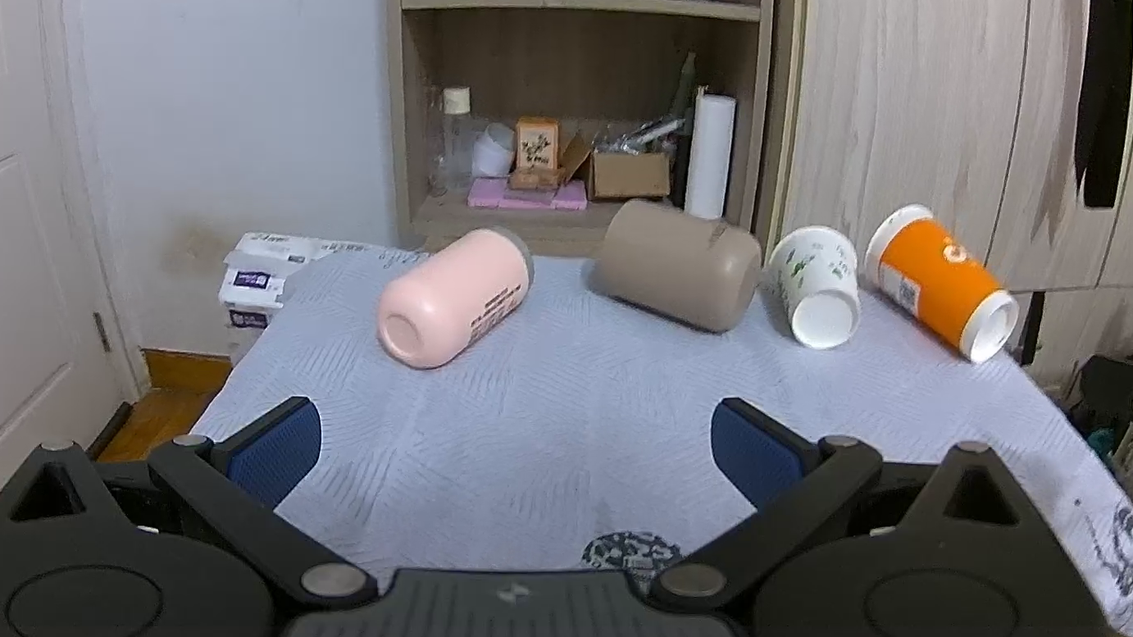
How wide is the pink cup at (458, 296) from the gripper's point of view, in cm?
5.9 centimetres.

Depth estimate for the pink cup at (458, 296), please. Report lengths in cm.
37.3 centimetres.

